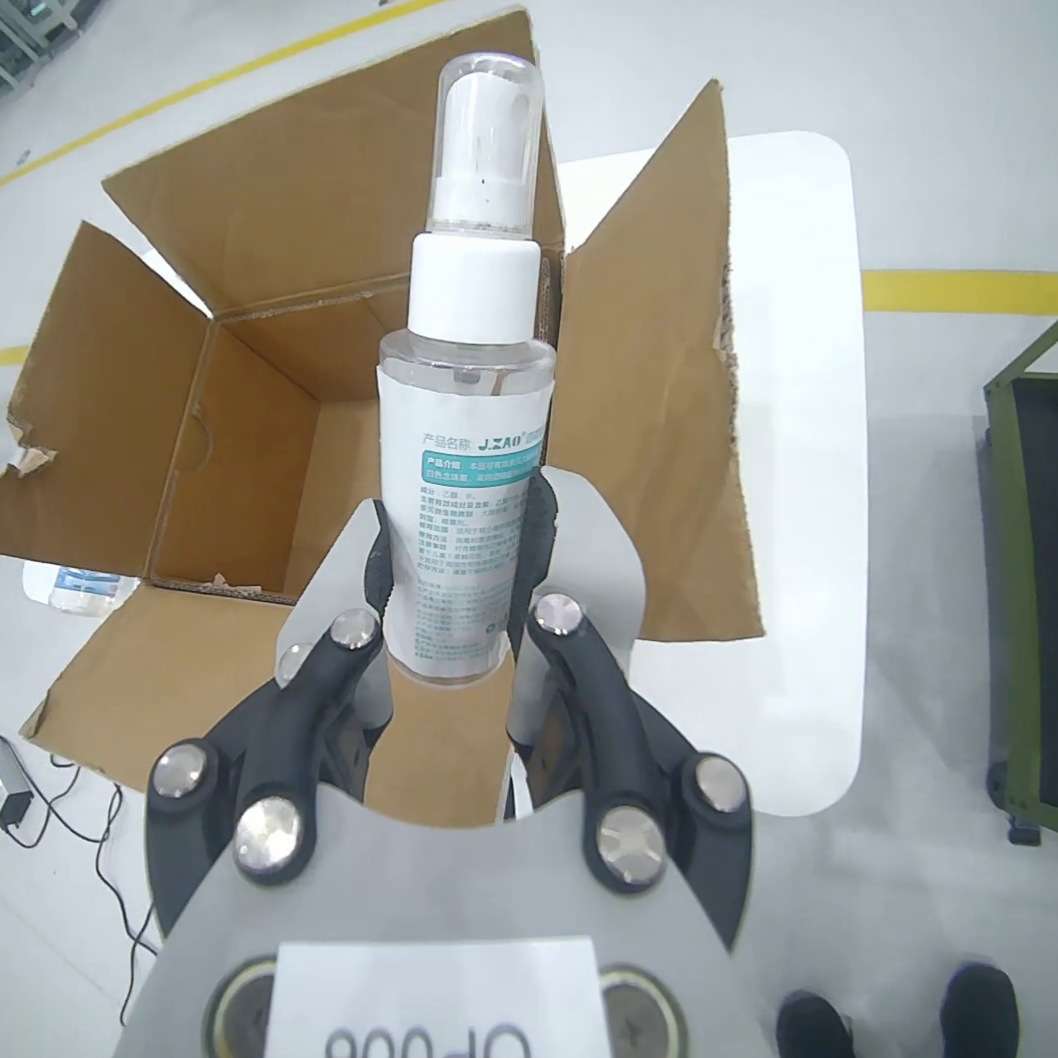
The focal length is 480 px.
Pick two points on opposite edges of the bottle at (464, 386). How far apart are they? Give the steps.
True size ≈ 14.4 cm
Edges: (436, 682), (496, 54)
Size in the image = √((496 − 436)² + (682 − 54)²) = 631 px
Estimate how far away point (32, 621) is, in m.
1.561
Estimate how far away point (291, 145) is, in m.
0.270
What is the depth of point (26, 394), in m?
0.282
